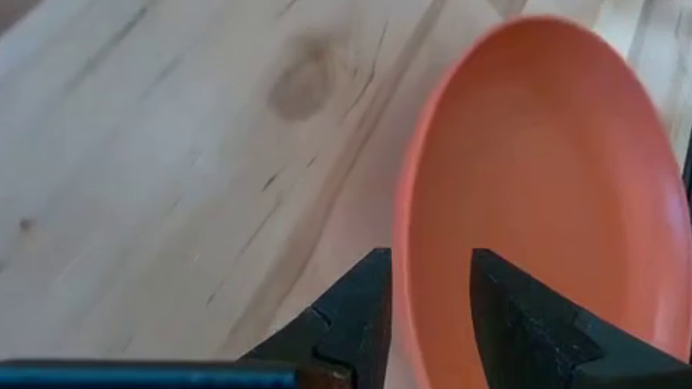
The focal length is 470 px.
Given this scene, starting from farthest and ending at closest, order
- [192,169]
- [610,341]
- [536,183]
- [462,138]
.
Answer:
[536,183]
[462,138]
[192,169]
[610,341]

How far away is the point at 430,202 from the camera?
0.175 m

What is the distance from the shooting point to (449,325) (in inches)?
6.91

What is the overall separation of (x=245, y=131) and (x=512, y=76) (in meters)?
0.121

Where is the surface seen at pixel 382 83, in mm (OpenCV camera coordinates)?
(14, -42, 178)

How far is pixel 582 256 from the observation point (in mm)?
224

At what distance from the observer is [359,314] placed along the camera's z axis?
0.072 metres

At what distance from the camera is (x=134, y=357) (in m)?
0.128

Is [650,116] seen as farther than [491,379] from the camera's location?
Yes

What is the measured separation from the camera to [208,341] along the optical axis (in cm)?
13.8

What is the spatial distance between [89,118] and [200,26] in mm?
42

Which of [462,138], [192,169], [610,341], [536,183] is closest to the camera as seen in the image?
[610,341]

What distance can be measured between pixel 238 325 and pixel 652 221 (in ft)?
0.727

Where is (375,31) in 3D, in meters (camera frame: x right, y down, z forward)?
(0.011, -0.062, 0.179)

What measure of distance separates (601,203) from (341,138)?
0.509 feet

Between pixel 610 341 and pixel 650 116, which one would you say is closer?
pixel 610 341

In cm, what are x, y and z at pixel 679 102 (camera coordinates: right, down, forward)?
(24.6, -6.8, 32.0)

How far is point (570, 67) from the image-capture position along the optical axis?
211 mm

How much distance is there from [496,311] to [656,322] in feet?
0.644

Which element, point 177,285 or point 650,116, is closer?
point 177,285

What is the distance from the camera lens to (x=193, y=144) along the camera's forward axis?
14.1 cm

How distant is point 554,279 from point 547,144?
2.54 inches

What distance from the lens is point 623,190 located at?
0.787 ft
